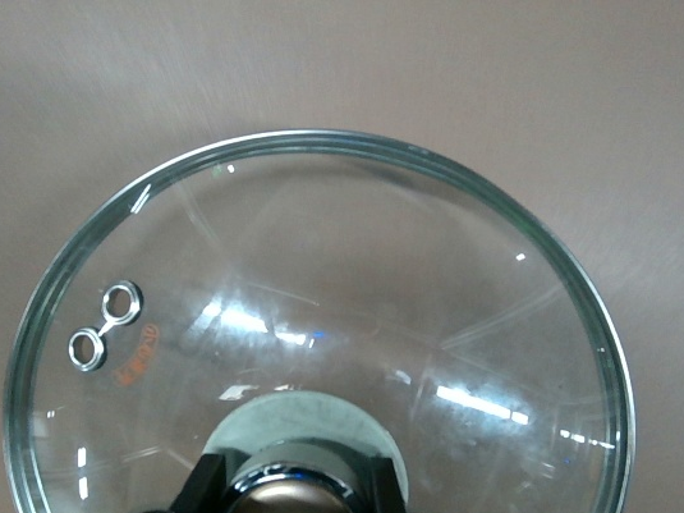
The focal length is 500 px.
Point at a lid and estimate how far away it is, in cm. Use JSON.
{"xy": [347, 268], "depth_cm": 22.3}
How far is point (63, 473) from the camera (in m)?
0.239
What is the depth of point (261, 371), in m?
0.232
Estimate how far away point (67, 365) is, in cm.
23.3
